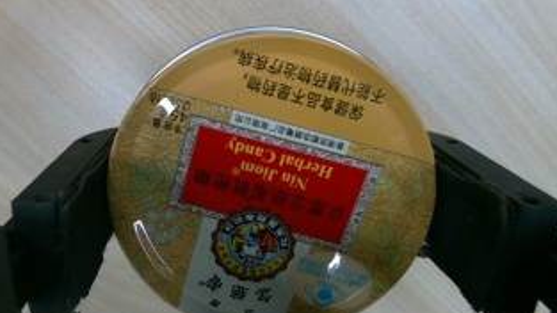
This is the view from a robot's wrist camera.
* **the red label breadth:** 1.2 cm.
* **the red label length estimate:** 3.1 cm.
